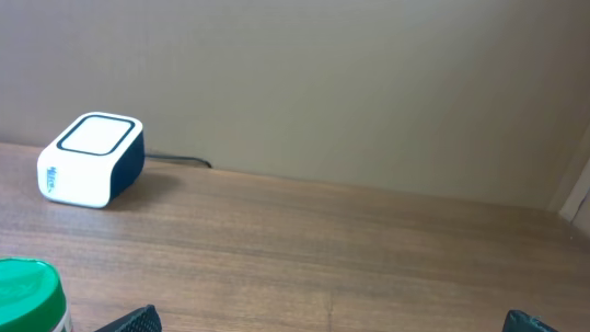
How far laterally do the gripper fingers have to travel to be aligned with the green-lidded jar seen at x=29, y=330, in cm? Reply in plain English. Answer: Laterally, the green-lidded jar seen at x=29, y=330 lies away from the gripper tips by 17.5 cm to the left.
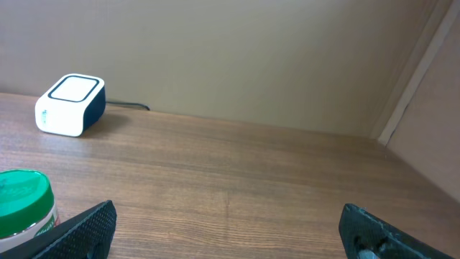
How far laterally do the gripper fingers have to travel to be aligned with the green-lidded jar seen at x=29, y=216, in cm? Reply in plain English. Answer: Laterally, the green-lidded jar seen at x=29, y=216 lies away from the gripper tips by 17.5 cm to the left.
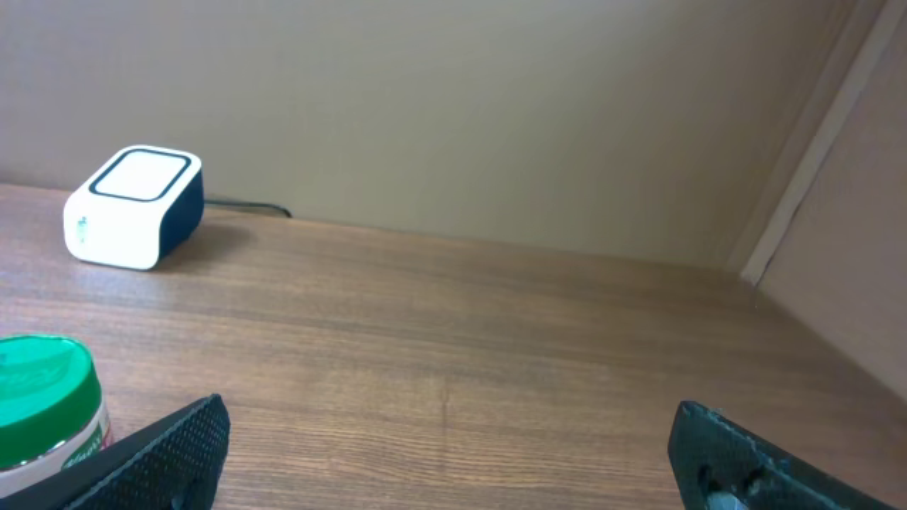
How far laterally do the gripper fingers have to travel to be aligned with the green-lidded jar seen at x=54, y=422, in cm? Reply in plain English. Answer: Laterally, the green-lidded jar seen at x=54, y=422 lies away from the gripper tips by 17.6 cm to the left.
